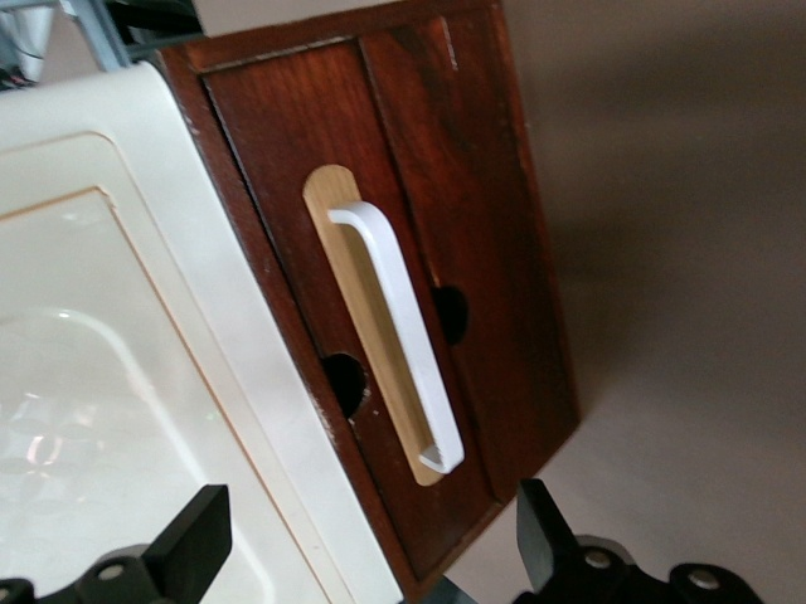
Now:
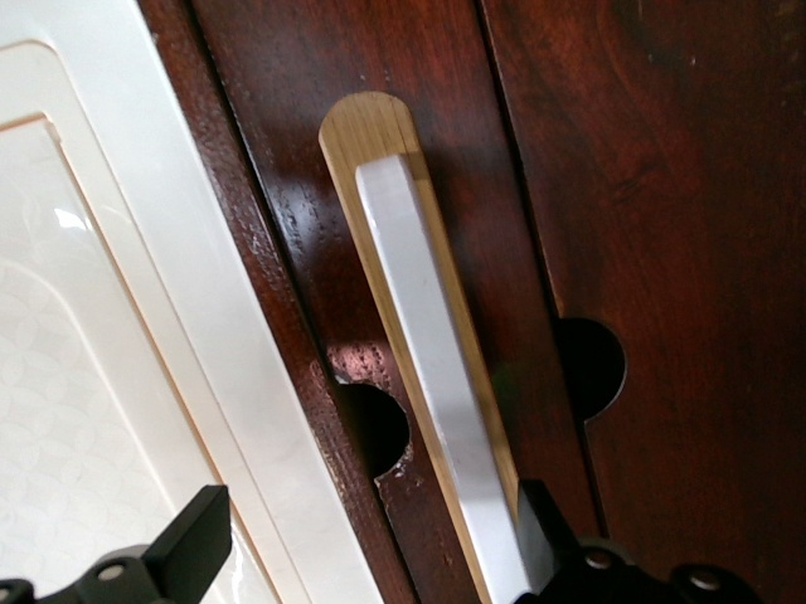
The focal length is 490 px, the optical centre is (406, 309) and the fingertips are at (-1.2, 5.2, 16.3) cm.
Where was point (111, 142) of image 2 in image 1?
[157, 205]
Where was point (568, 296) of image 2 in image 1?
[439, 274]
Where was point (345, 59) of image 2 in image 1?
[312, 145]
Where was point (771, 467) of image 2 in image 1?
[533, 350]
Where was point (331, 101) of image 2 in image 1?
[307, 170]
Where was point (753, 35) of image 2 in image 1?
[494, 134]
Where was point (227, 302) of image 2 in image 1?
[247, 314]
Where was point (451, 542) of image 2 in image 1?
[397, 448]
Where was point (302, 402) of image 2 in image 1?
[303, 378]
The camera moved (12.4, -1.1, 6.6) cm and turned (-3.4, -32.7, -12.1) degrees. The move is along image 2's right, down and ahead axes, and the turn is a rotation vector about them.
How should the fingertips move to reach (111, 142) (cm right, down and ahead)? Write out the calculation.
Match in image 1: (157, 205)
Lens distortion: small
Corrected for the turn = (157, 205) rotated by (3.4, 32.7, 12.1) degrees = (480, 167)
Shift in x = 480 - 111 = 369 px
Pixels from centre = 480 - 406 = 74 px
Depth = (focal length * move right - pixels from centre * move ahead) / shift = (490 * 12.4 - 74 * 6.6) / 369 = (6076 - 488.4) / 369 = 5587.6 / 369 = 15.1 cm
Right of the camera = (x - centre x) * depth / focal length = (111 - 406) * 15.1 / 490 = -9.1 cm
Down from the camera = (y - centre y) * depth / focal length = (142 - 309) * 15.1 / 490 = -5.1 cm
From the fingertips = (right, down, depth) - fingertips = (-9.1, -5.1, 15.1) - (-1.2, 5.2, 16.3) = (-7.9, -10.3, -1.2) cm
If I closed now, would that point be between the fingertips? no
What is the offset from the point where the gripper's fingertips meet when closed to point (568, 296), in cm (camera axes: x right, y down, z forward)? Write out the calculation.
Match in image 1: (439, 274)
Lens distortion: small
Corrected for the turn = (439, 274) rotated by (3.4, 32.7, 12.1) degrees = (781, 277)
Shift in x = 781 - 568 = 213 px
Pixels from centre = 781 - 406 = 375 px
Depth = (focal length * move right - pixels from centre * move ahead) / shift = (490 * 12.4 - 375 * 6.6) / 213 = (6076 - 2475) / 213 = 3601 / 213 = 16.9 cm
Right of the camera = (x - centre x) * depth / focal length = (568 - 406) * 16.9 / 490 = 5.6 cm
Down from the camera = (y - centre y) * depth / focal length = (296 - 309) * 16.9 / 490 = -0.4 cm
From the fingertips = (right, down, depth) - fingertips = (5.6, -0.4, 16.9) - (-1.2, 5.2, 16.3) = (6.8, -5.6, 0.6) cm
If I closed now, would that point be between the fingertips? no
